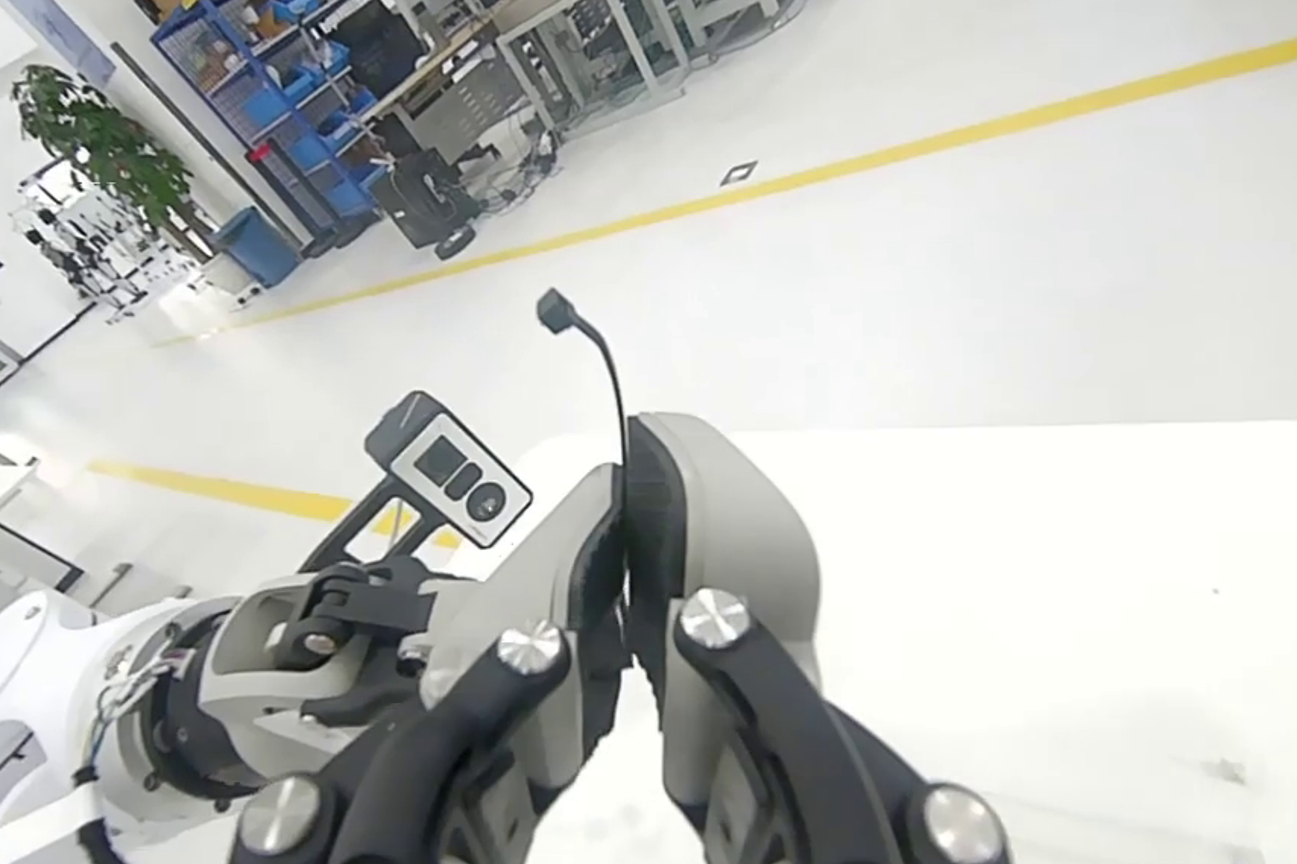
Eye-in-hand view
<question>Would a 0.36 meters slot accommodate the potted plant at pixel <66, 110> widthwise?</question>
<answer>no</answer>
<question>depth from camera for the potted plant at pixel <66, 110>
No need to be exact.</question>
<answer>177 inches</answer>
